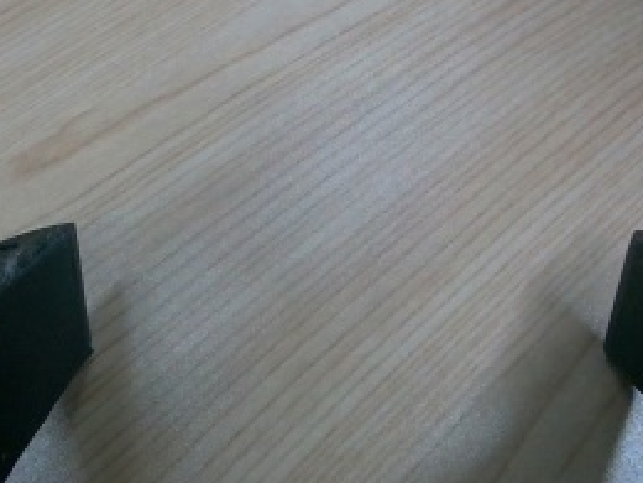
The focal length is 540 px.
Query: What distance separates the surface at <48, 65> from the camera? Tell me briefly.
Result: About 4.7 inches from the camera.
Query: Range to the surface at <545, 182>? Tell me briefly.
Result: Estimated at 4.4 inches.
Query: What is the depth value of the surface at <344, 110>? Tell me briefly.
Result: Roughly 4.6 inches from the viewpoint.
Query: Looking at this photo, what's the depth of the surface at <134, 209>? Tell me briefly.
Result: Roughly 4.1 inches from the viewpoint.
